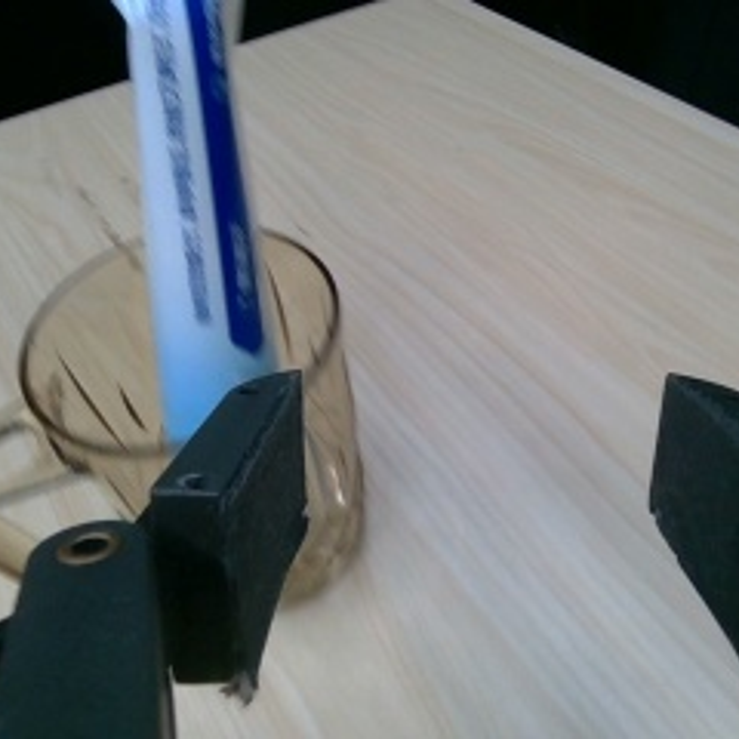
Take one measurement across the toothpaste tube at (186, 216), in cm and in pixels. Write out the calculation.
Physical size ≈ 2.2 cm
Edges: (147, 221), (247, 210)
Size in pixels = sqrt((247 - 147)^2 + (221 - 210)^2) = 101 px
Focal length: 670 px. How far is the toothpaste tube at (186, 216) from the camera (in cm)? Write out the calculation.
Distance from the camera = focal length * physical size / size in pixels = 670 * 2.2 / 101 = 14.6 cm
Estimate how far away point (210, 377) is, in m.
0.15
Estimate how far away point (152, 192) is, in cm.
14.5
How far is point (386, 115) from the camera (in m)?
0.42
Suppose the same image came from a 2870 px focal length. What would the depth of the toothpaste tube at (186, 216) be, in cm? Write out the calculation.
Distance from the camera = focal length * physical size / size in pixels = 2870 * 2.2 / 101 = 62.5 cm
